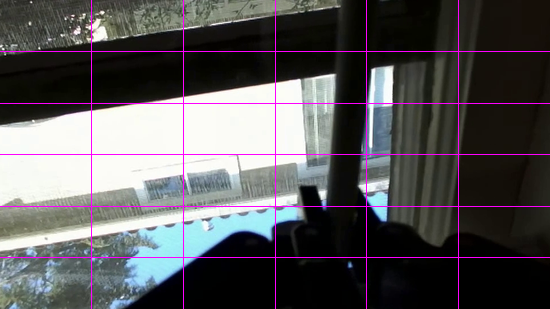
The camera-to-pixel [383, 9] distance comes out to 222 millimeters.
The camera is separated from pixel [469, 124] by 221 millimeters.
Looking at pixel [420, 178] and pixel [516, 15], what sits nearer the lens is pixel [516, 15].
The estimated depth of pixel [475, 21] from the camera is 198 millimeters.
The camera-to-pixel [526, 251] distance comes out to 219 millimeters.
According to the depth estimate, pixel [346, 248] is 146 millimeters from the camera.
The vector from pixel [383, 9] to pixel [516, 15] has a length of 59 millimeters.
